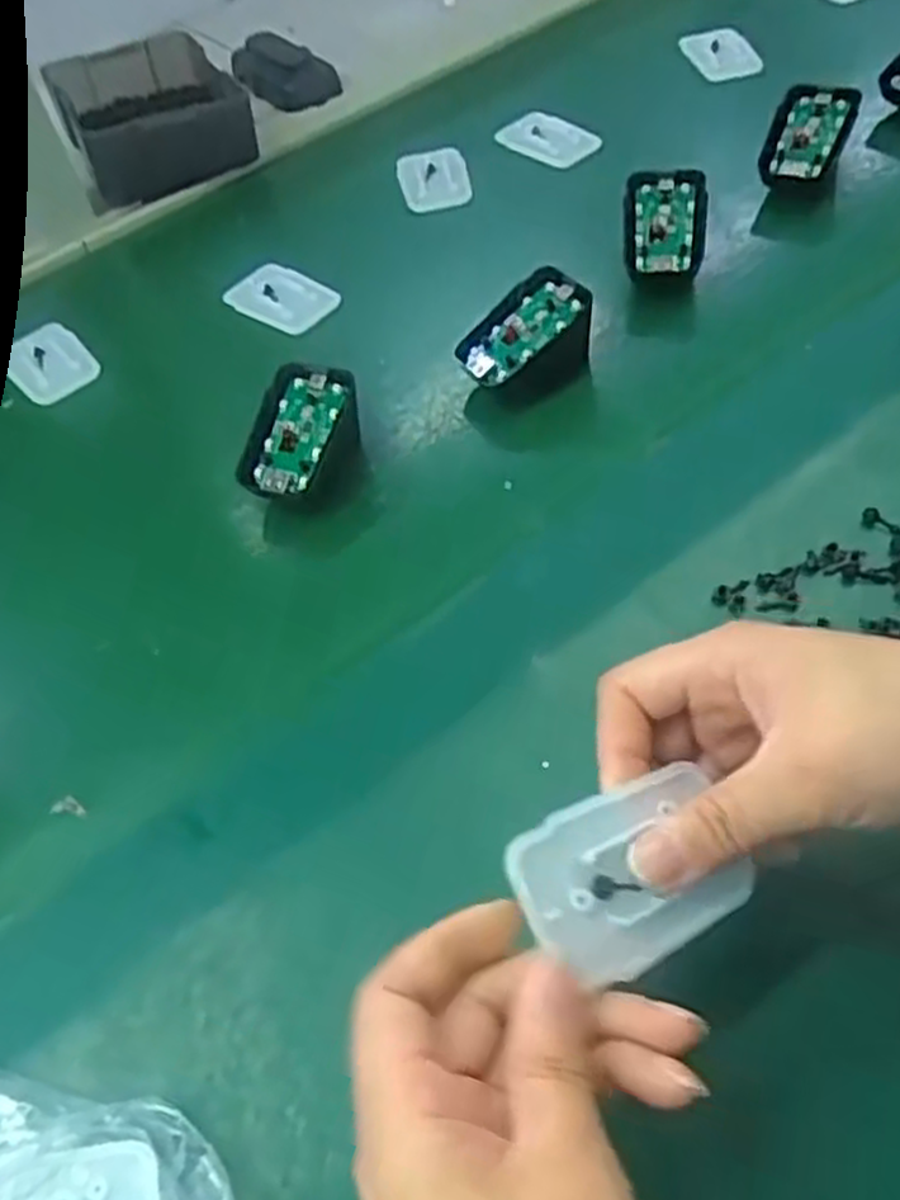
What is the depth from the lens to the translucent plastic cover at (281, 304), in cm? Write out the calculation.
Edges: (222, 297), (341, 302)
Physical size parallel to the image plane ≈ 7.1 cm
Size in the image = √((341 - 222)² + (302 - 297)²) = 119 px
Focal length ≈ 930 px
Depth = focal length × physical size / size in the image = 930 × 7.1 / 119 = 55.5 cm
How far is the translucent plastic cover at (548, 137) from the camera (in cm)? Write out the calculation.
Edges: (494, 136), (602, 143)
Physical size parallel to the image plane ≈ 7.4 cm
Size in the image = √((602 - 494)² + (143 - 136)²) = 108 px
Depth = focal length × physical size / size in the image = 930 × 7.4 / 108 = 63.7 cm
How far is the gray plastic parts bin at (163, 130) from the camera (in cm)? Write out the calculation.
Edges: (71, 141), (234, 79)
Physical size parallel to the image plane ≈ 12.6 cm
Size in the image = √((234 - 71)² + (141 - 79)²) = 174 px
Depth = focal length × physical size / size in the image = 930 × 12.6 / 174 = 67.3 cm
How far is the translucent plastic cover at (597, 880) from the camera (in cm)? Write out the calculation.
Edges: (510, 889), (710, 782)
Physical size parallel to the image plane ≈ 6.2 cm
Size in the image = √((710 - 510)² + (889 - 782)²) = 227 px
Depth = focal length × physical size / size in the image = 930 × 6.2 / 227 = 25.4 cm
